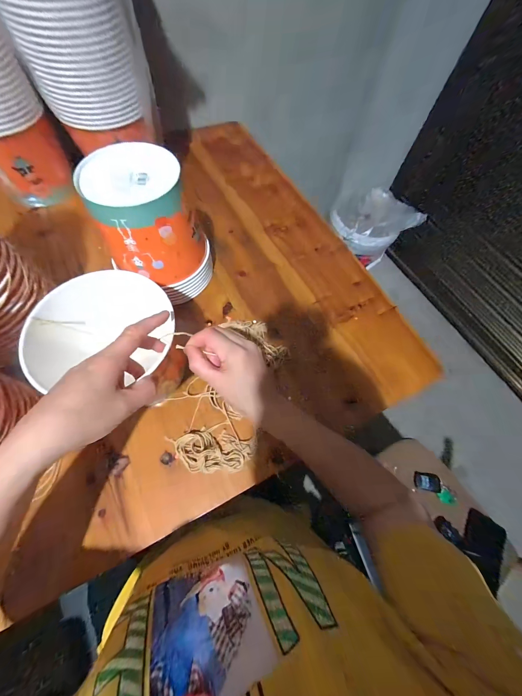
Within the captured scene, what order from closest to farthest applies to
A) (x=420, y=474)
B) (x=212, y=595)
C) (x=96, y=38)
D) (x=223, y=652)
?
(x=223, y=652)
(x=212, y=595)
(x=96, y=38)
(x=420, y=474)

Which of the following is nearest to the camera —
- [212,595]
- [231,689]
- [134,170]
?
[231,689]

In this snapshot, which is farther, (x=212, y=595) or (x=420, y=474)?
(x=420, y=474)

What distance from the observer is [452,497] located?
60.2 centimetres

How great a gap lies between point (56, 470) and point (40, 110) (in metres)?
0.61

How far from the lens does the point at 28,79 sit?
1.334 feet

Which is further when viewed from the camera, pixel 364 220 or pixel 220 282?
pixel 364 220

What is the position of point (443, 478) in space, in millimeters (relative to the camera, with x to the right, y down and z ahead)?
(460, 329, 622)

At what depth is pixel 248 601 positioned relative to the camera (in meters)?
0.21

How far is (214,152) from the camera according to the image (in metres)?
0.66

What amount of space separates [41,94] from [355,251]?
105.7 cm

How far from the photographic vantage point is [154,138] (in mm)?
481

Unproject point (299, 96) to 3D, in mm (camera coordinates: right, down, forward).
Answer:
(164, -1056, 1036)

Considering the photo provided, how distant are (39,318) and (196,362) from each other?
198 millimetres

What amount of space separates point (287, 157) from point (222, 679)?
5.162ft

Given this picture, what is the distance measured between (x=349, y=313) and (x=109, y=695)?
497 mm

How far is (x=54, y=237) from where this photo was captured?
0.58 meters

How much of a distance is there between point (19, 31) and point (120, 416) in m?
0.58

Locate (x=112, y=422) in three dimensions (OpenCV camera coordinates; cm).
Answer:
(-13.1, 6.5, 21.7)

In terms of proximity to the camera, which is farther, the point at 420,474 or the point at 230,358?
the point at 420,474

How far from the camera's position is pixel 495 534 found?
0.57 metres

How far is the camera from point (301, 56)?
3.051 ft

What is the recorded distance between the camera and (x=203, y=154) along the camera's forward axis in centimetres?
64.9
